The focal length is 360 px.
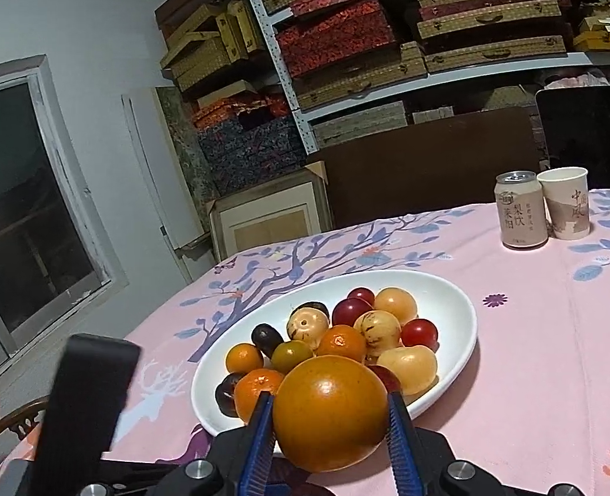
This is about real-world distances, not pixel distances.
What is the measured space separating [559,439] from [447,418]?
0.079 metres

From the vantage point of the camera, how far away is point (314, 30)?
1.186 meters

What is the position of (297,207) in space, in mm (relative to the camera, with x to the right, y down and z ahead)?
(-30, -171, 1506)

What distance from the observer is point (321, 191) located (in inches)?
57.08

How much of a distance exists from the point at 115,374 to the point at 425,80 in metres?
1.360

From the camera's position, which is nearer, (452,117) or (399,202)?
(452,117)

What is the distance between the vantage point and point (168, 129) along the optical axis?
1672 millimetres

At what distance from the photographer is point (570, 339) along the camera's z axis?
224 millimetres

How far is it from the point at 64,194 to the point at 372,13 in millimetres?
1392

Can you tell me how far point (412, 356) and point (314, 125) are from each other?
1.388 metres

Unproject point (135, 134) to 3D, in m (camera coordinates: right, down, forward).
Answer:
(-0.793, -0.561, 1.522)

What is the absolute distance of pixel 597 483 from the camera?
111 mm

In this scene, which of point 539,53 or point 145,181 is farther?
point 145,181

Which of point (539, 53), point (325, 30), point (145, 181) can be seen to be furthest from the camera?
point (145, 181)

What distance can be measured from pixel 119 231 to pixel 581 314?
1595mm

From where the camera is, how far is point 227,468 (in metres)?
0.073

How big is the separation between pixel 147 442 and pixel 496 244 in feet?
1.574

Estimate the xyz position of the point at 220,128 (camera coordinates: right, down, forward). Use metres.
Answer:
(-0.425, -0.614, 1.736)

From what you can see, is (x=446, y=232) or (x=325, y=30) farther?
(x=325, y=30)

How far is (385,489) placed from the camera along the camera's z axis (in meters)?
0.175

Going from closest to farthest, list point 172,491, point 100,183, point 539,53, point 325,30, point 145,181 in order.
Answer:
1. point 172,491
2. point 539,53
3. point 325,30
4. point 100,183
5. point 145,181

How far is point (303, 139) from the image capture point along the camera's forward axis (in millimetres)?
1504

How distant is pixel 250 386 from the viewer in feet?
0.820
